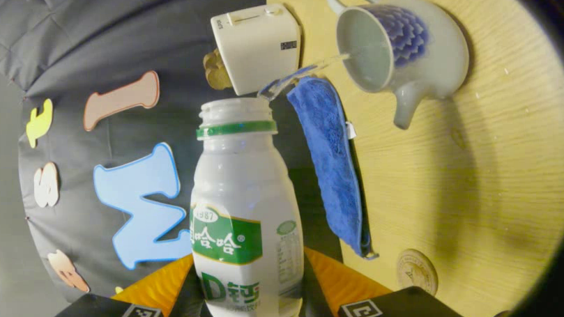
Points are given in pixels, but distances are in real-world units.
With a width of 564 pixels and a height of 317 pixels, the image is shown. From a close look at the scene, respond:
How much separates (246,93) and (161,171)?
32.1 cm

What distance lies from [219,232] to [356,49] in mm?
142

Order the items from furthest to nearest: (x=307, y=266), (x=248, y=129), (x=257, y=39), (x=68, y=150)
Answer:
1. (x=68, y=150)
2. (x=257, y=39)
3. (x=307, y=266)
4. (x=248, y=129)

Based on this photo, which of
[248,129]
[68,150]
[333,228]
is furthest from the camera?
[68,150]

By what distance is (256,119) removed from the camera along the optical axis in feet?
0.308

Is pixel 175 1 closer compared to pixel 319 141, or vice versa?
pixel 319 141

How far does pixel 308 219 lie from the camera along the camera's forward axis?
538mm

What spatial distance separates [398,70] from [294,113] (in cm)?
48.6

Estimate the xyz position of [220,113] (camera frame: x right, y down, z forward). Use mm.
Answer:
(-26, -22, 90)

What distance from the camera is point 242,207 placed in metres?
0.084

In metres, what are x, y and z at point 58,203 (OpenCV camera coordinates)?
(-0.817, 0.204, 0.500)

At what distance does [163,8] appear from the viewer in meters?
0.562

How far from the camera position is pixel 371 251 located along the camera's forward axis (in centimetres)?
36.1

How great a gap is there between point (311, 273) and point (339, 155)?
0.266 metres

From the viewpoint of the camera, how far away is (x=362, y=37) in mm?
113

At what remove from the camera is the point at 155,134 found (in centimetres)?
53.9

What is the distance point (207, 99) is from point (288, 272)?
1.830 ft

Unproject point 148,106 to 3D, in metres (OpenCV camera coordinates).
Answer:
(-0.381, -0.175, 0.548)

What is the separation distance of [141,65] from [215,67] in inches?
13.44

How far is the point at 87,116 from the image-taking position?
0.538 metres

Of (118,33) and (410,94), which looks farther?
(118,33)

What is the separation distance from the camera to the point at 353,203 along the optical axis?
354 mm
